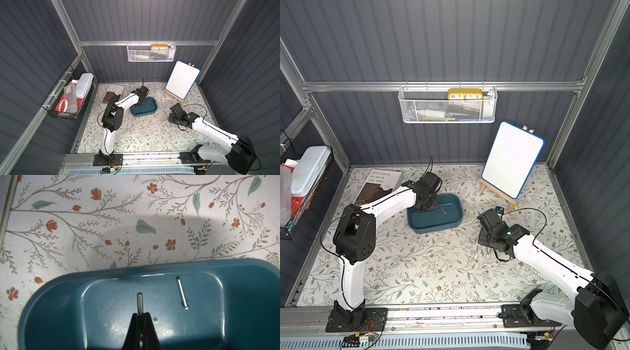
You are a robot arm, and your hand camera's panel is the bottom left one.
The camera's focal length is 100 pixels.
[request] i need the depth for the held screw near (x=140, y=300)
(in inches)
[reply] Approximately 3.5 in.
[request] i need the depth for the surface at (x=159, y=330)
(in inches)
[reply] Approximately 5.8 in.
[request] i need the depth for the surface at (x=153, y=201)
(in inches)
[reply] Approximately 5.6 in.
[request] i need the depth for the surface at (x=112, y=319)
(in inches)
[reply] Approximately 5.7 in.
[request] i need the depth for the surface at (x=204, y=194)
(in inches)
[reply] Approximately 5.7 in.
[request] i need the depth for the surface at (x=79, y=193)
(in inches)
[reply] Approximately 5.3 in.
